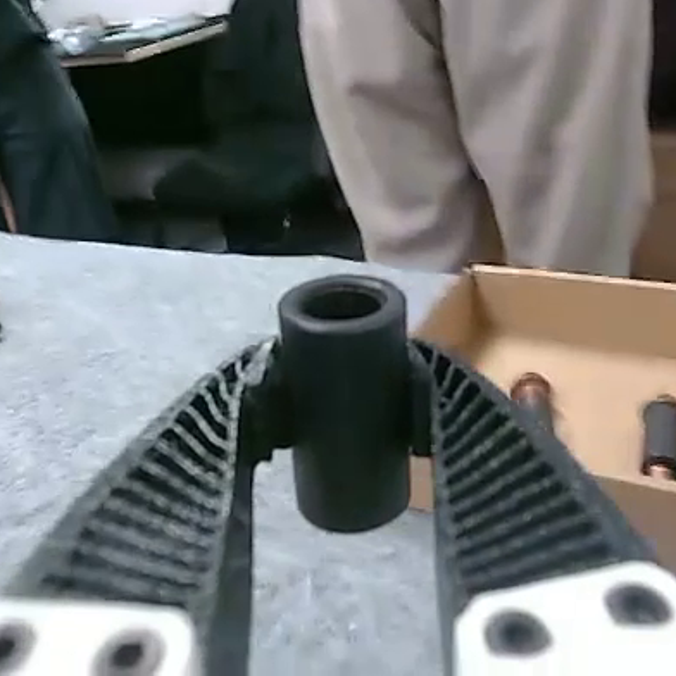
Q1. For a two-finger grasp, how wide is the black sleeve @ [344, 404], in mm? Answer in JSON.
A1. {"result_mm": 22}

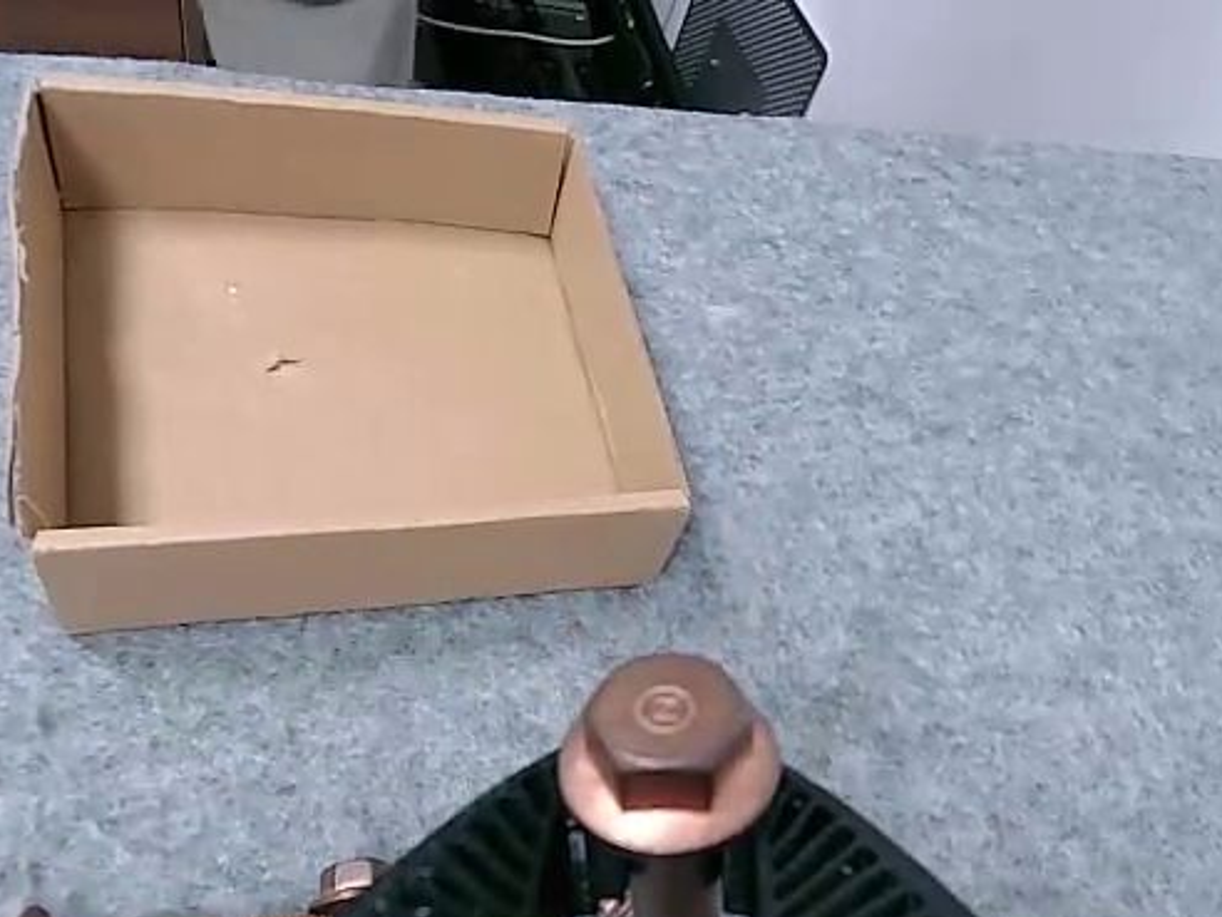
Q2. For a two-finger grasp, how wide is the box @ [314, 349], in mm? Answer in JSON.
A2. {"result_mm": 164}

